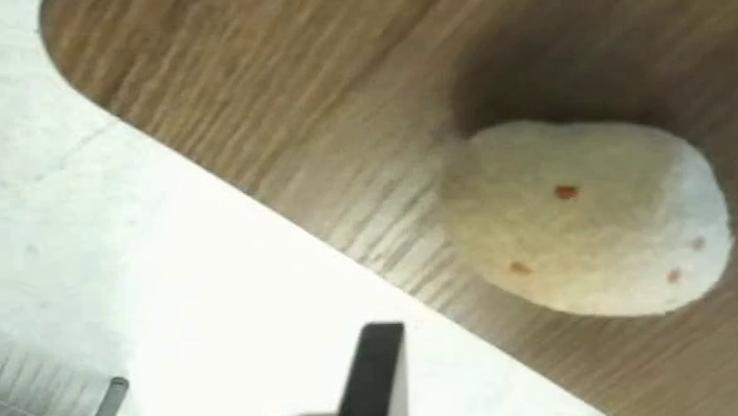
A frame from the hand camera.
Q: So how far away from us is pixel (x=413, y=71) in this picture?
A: 7.5 inches
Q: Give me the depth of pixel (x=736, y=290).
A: 8.2 inches
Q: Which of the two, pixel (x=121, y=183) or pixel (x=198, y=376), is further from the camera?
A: Pixel (x=198, y=376)
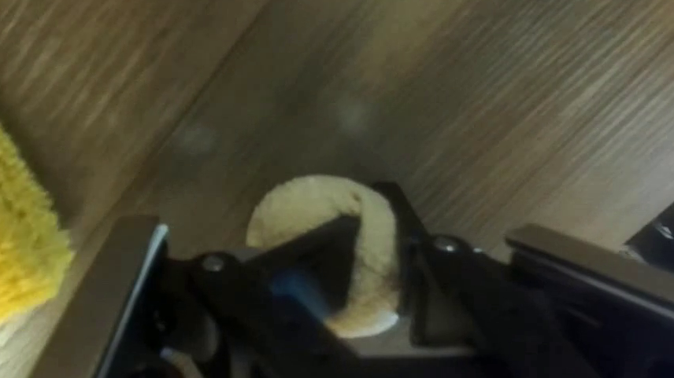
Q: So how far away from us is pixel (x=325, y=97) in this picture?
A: 5.9 inches
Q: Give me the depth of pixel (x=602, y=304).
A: 4.8 inches
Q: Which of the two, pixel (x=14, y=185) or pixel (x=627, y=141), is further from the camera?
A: Pixel (x=627, y=141)
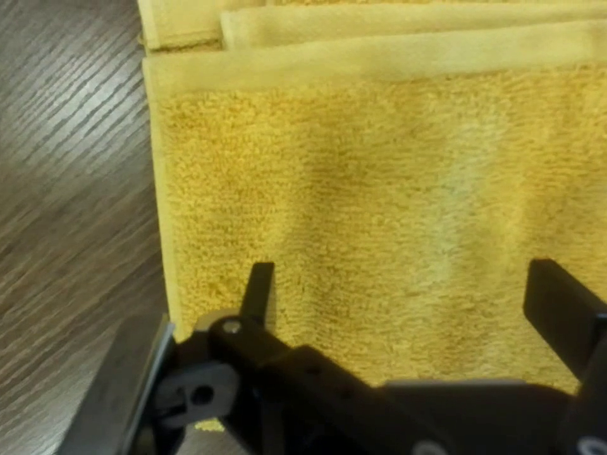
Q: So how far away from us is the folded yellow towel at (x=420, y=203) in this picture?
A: 7.0 inches
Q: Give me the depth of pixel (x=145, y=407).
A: 3.6 inches
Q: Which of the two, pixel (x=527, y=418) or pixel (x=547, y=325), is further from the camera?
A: Pixel (x=547, y=325)
